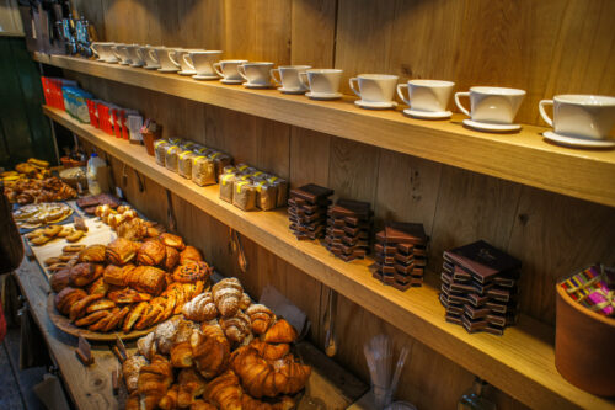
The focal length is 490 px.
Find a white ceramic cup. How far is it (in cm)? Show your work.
Position in the image: (492, 104)
Edges: (455, 102), (520, 104)
Apparent size = √((520 − 455)² + (104 − 102)²) = 65 px
Physical size ≈ 12.9 cm
Depth = focal length × physical size ÷ apparent size = 490 × 12.9 ÷ 65 = 97.2 cm
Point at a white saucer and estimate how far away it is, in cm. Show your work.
Position in the image: (491, 126)
Edges: (464, 123), (520, 128)
Apparent size = √((520 − 464)² + (128 − 123)²) = 56 px
Physical size ≈ 11.1 cm
Depth = focal length × physical size ÷ apparent size = 490 × 11.1 ÷ 56 = 97.1 cm
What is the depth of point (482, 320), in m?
1.064
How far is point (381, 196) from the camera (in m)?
1.381
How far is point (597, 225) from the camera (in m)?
1.014
